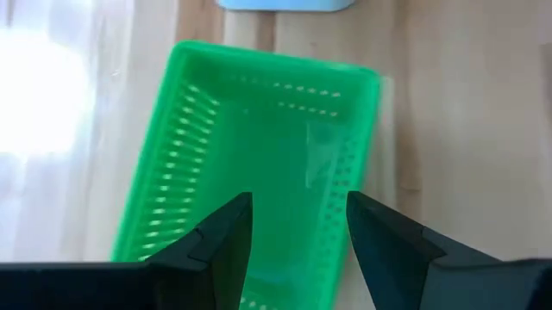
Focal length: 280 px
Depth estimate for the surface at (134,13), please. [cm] 24.6 cm
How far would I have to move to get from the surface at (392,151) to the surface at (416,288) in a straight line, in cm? 14.1 cm
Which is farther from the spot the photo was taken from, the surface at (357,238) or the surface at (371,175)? the surface at (371,175)
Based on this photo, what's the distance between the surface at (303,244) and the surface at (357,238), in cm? 10.1 cm
